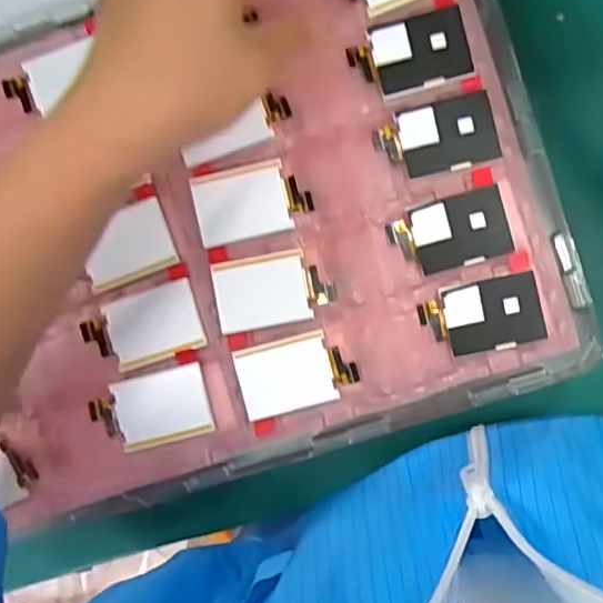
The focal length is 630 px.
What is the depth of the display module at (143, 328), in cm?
31.1
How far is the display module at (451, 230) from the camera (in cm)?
30.5
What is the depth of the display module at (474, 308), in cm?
30.4
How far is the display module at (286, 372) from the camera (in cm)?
30.9
